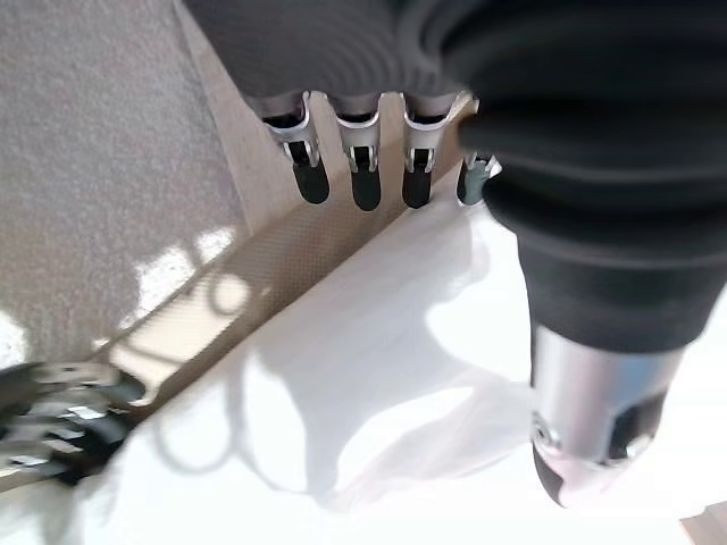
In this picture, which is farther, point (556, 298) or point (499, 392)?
point (499, 392)

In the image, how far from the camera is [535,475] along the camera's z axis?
0.181m

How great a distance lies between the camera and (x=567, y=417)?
0.259ft

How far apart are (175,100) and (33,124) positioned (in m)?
0.071

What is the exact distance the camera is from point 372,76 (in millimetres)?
70

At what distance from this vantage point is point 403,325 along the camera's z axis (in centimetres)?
18.1

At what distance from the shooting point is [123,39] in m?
0.192

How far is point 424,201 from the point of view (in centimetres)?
19.7

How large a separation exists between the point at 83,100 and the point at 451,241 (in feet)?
0.691

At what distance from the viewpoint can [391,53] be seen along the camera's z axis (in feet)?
0.203

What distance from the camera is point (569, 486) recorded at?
91mm

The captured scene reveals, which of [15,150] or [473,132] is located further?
[15,150]

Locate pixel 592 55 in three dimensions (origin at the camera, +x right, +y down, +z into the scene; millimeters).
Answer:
(27, -29, 43)

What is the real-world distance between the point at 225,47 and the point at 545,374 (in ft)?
0.317

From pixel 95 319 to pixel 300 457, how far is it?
15.0 centimetres

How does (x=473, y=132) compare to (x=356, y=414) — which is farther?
(x=356, y=414)

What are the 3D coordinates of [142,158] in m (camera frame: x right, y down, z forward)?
(-0.133, -0.078, 0.208)

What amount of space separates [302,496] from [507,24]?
0.652 ft

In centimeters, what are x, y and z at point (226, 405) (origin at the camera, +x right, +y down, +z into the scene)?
(-7.4, 5.8, 18.2)

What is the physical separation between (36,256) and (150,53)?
0.422 ft

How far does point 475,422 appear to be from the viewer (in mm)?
177
